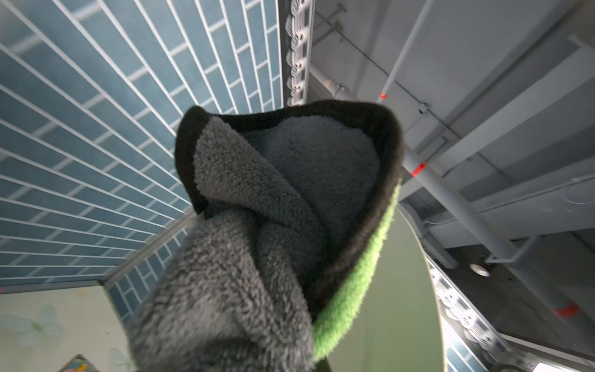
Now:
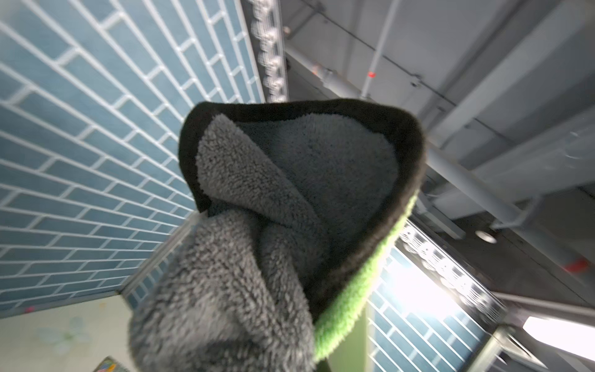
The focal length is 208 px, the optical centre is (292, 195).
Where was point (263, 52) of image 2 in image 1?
[292, 51]
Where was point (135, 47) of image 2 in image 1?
[165, 17]
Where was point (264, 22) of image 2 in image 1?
[297, 20]
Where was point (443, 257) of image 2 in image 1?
[450, 286]
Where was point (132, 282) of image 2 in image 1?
[117, 273]
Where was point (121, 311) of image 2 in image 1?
[101, 304]
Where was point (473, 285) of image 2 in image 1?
[478, 320]
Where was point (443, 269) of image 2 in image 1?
[447, 299]
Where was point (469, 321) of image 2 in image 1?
[471, 357]
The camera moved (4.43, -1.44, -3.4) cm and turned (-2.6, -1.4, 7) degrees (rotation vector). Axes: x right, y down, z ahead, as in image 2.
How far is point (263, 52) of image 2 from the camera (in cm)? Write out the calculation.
Match in image 1: (292, 51)
Lens distortion: small, but non-square pixels can throw off triangulation
Depth by eye: about 56.5 cm
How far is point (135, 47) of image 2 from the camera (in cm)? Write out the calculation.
Match in image 1: (165, 17)
Lens distortion: small, but non-square pixels can throw off triangulation
Depth by eye: about 35.0 cm
